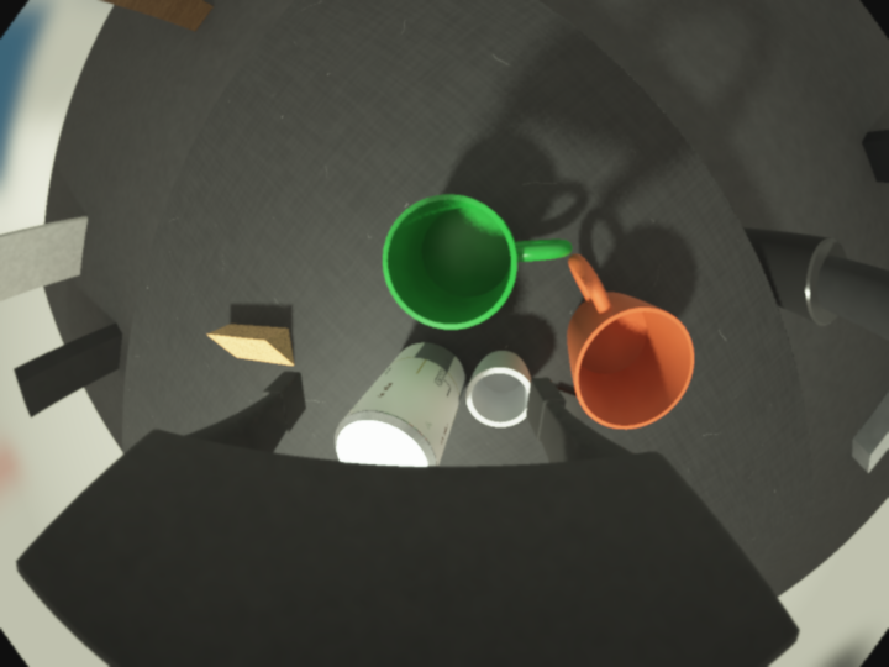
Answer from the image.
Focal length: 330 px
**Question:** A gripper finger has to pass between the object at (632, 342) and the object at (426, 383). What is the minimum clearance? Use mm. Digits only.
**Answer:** 85

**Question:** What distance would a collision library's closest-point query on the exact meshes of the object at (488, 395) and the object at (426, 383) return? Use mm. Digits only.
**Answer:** 7

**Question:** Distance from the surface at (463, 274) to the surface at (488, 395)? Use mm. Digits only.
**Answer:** 104

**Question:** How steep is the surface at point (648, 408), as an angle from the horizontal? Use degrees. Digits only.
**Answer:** 87

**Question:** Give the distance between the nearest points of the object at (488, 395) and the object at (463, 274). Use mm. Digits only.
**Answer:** 43

